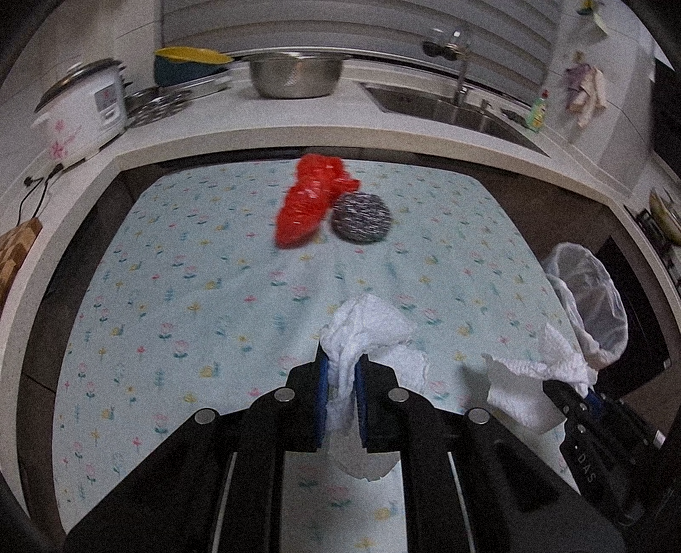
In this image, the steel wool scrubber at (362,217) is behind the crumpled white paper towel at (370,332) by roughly 18 cm.
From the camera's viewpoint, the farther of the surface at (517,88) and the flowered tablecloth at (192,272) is the surface at (517,88).
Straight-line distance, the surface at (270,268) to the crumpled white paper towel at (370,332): 19 cm.
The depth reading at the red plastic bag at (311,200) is 26 cm.
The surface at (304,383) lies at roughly 9 cm from the camera.
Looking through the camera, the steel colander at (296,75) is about 45 cm away.
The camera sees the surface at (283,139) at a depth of 40 cm.
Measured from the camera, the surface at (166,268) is 27 cm away.
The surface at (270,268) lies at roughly 28 cm from the camera.
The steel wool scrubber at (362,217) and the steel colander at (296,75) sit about 43 cm from each other.
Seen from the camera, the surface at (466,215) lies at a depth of 38 cm.
